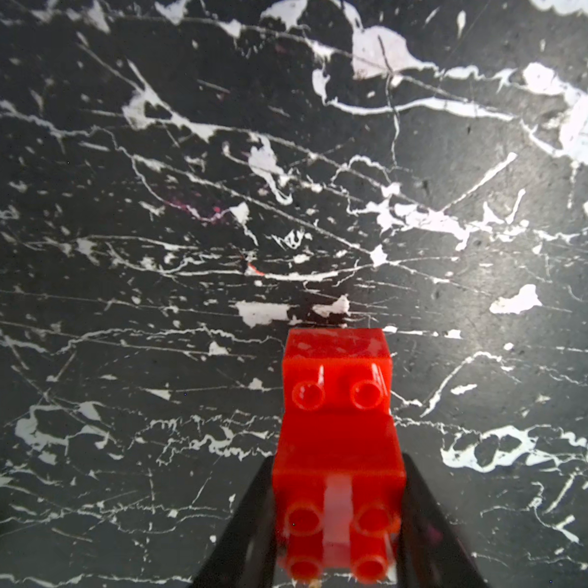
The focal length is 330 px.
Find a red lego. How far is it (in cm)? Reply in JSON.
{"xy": [337, 480], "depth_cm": 7.2}
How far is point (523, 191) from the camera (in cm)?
11.2
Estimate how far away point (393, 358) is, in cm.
13.1
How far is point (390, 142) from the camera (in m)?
0.106
